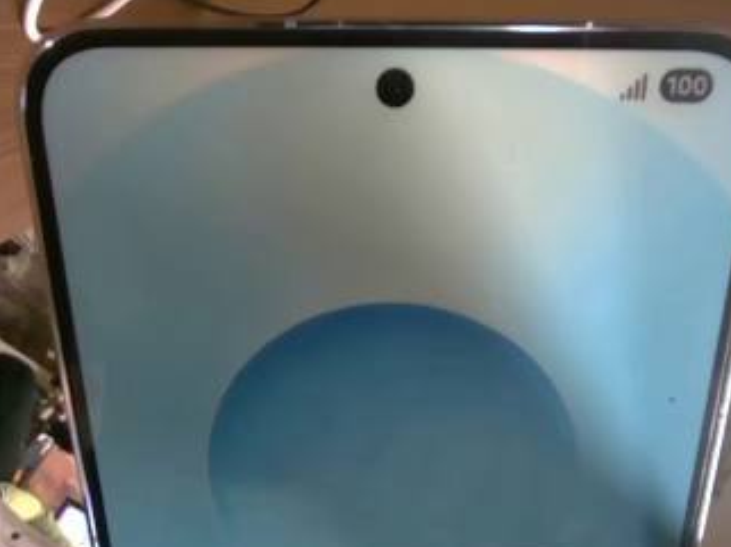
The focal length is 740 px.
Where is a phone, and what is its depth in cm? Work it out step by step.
Position in the image: (400, 230)
Edges: (66, 383), (729, 383)
Apparent span = 729 - 66 = 663 px
Actual span ~ 7.2 cm
Depth = focal length * actual span / apparent span = 740 * 7.2 / 663 = 8.0 cm
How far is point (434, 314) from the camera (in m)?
0.08
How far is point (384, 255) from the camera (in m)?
0.08
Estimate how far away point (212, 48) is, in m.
0.07
